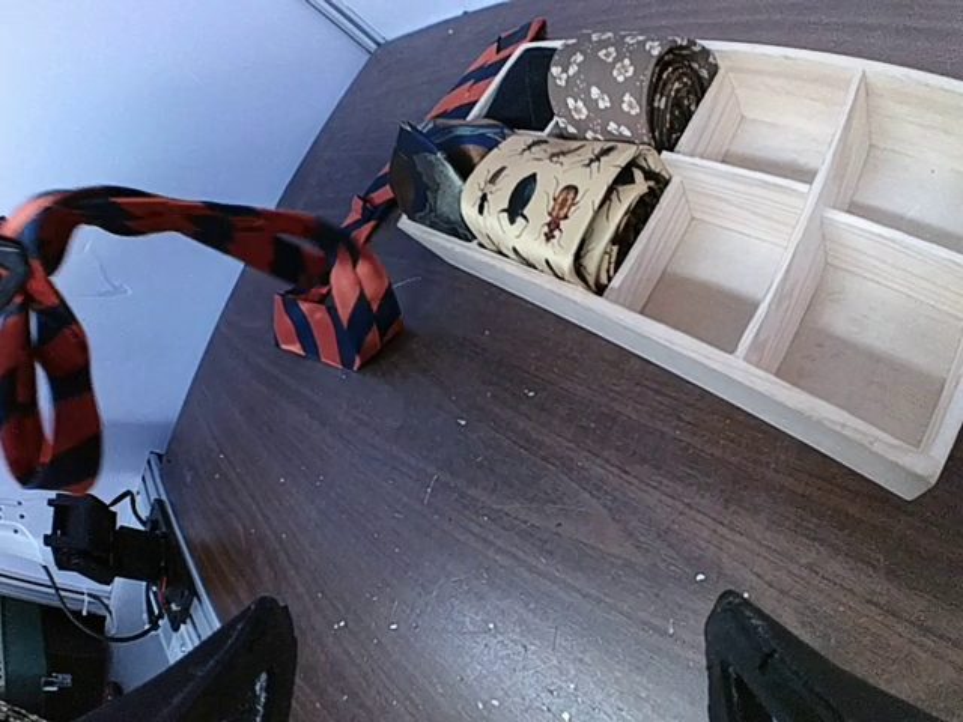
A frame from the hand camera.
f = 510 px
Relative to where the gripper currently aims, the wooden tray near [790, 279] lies 4.3 inches to the right and 1.9 inches up.
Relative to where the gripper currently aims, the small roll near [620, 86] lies 2.3 inches to the right and 4.6 inches up.
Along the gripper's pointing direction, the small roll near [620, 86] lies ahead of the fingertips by 6.8 inches.
